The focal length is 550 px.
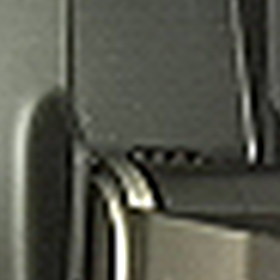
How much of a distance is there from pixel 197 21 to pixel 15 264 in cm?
28.9

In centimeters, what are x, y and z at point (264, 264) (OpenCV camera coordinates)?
(5.6, 5.8, 26.0)

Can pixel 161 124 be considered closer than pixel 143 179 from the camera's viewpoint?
No

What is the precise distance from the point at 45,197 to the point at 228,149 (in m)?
0.20

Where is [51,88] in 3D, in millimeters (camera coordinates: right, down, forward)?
(-70, -41, 422)

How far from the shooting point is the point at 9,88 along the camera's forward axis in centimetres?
40.9

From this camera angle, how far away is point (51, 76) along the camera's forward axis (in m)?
0.42

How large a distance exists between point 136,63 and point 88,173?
0.488ft

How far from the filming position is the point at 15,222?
1.300ft

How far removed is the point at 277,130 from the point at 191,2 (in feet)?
0.48

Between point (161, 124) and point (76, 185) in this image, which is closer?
point (76, 185)

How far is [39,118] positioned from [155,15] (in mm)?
172

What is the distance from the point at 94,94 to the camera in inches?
18.58

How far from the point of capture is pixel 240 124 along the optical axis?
1.740 feet

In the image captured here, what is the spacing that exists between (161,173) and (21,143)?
0.358 feet

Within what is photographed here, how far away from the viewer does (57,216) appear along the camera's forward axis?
0.39 metres

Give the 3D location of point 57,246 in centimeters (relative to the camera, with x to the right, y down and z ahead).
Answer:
(-5.9, 7.7, 38.7)

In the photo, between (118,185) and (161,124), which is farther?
(161,124)

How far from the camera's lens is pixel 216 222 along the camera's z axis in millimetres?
299

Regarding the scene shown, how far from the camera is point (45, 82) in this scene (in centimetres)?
42.2

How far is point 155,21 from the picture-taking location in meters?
0.51
